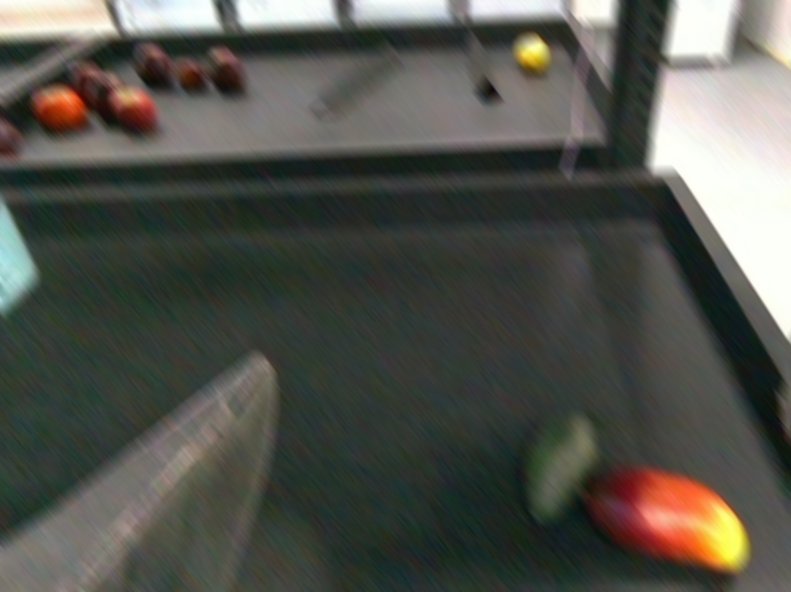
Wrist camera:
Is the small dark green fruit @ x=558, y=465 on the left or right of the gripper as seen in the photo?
right
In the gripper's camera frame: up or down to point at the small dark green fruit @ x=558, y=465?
down
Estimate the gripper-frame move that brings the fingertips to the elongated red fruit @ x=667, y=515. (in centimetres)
13.4cm right; 33.5cm down; 22.2cm forward
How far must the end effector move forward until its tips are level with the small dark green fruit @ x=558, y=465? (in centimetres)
27.1cm
